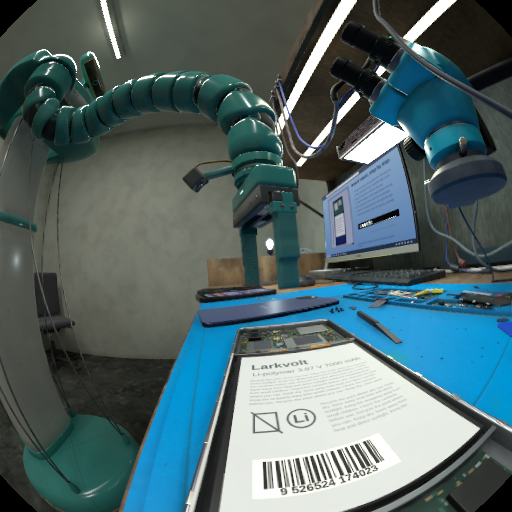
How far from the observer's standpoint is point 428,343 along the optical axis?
8.0cm

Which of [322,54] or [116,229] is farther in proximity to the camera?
[116,229]

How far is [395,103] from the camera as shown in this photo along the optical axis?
0.157 meters

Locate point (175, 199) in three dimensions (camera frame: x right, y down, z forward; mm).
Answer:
(-789, -554, 1830)

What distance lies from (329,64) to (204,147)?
6.306 feet

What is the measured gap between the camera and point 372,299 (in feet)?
0.724

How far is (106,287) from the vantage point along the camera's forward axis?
5.293 ft

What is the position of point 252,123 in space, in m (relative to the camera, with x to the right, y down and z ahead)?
(-0.004, -0.170, 0.222)

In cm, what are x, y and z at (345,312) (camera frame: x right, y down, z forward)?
(9.5, 6.0, 19.4)

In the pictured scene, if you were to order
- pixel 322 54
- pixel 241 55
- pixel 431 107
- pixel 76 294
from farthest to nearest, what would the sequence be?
pixel 76 294, pixel 241 55, pixel 322 54, pixel 431 107

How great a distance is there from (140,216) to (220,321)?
1.959m

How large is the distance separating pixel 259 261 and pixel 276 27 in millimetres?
1683

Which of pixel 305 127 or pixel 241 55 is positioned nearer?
pixel 305 127

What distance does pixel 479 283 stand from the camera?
17.6cm

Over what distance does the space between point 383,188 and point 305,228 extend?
1103 mm

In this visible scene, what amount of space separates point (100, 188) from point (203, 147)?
1.233 metres

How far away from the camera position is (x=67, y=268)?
151.6 centimetres

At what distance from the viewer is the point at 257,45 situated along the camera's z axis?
37.70 inches

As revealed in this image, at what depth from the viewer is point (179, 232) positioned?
181.4cm

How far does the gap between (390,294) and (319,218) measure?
119.5 cm

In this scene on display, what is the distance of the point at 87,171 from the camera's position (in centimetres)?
163.1

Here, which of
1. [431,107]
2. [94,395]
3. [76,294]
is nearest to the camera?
[431,107]

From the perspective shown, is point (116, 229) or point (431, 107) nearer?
point (431, 107)
